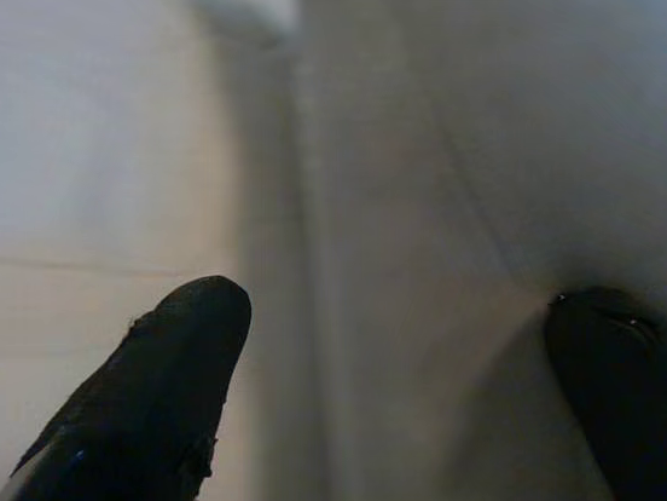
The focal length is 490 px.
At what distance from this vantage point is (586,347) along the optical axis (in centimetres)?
8.1

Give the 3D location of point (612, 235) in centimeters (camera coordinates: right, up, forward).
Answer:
(5.8, 0.3, 10.0)

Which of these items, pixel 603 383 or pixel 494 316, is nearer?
pixel 603 383

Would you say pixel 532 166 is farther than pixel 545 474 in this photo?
Yes

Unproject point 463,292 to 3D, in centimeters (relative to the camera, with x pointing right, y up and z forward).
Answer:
(2.9, -0.9, 11.0)

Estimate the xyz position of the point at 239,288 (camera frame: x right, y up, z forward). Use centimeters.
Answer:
(-1.9, -0.8, 10.3)

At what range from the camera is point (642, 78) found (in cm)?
10.8

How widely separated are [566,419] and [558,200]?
0.046m

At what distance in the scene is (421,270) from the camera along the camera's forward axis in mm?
120

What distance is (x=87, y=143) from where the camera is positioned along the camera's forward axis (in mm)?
223

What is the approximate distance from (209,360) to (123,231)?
149mm

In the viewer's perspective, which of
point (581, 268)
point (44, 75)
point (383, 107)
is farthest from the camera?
point (44, 75)

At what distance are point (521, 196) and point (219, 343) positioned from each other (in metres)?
0.071

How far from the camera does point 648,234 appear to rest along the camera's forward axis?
9.7 centimetres

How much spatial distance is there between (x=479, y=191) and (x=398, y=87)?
45 mm

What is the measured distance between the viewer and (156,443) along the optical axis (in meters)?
0.063

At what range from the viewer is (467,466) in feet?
0.323

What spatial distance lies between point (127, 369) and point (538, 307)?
0.075 metres

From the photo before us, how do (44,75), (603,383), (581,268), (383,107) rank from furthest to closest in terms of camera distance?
(44,75)
(383,107)
(581,268)
(603,383)

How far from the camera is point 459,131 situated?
122 mm

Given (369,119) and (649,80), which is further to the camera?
(369,119)

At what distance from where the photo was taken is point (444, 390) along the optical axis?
10.8 cm
